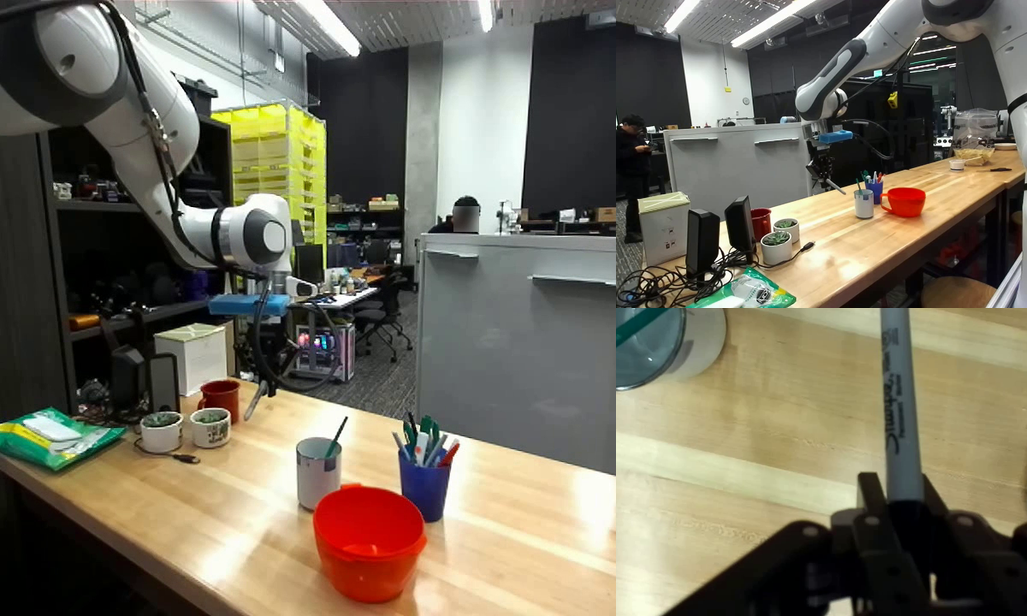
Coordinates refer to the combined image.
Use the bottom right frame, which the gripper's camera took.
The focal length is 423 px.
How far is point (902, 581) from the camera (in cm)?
9.3
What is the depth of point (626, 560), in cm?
33.4
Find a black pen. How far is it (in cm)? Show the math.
Position in the image: (900, 387)
Edges: (883, 389), (914, 388)
Size in the image = √((914 - 883)² + (389 - 388)²) = 31 px
Real size ≈ 1.1 cm
Depth = focal length · real size / size in the image = 423 · 1.1 / 31 = 15.0 cm
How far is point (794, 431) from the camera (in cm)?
30.8
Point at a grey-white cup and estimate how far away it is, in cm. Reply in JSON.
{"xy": [696, 330], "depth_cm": 22.0}
